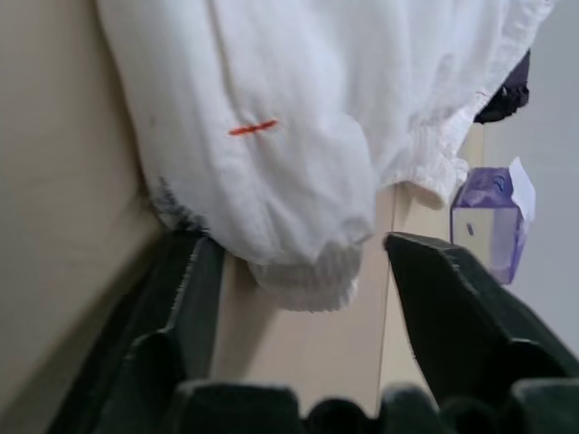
**Say the depth of the surface at column 176, row 203.**
7.5 centimetres

**How far is the surface at column 52, row 126 from where the picture was taken?**
6.0 centimetres

**How much is the distance from the surface at column 469, row 216 to the surface at column 52, row 126?**
38.8 centimetres

**In this picture, how far from the camera is the surface at column 45, row 320?**
6.3 centimetres

**I want to know how far the surface at column 91, row 159 is from the surface at column 402, row 188.**
21.6 centimetres

**What's the distance from my viewpoint to the surface at column 305, row 335?**
13.5 centimetres

**Which one is less deep in the scene, the surface at column 91, row 159 or the surface at column 469, row 216?**
the surface at column 91, row 159

**How far is the surface at column 176, row 203 from the surface at column 305, row 335?**
8.1 centimetres

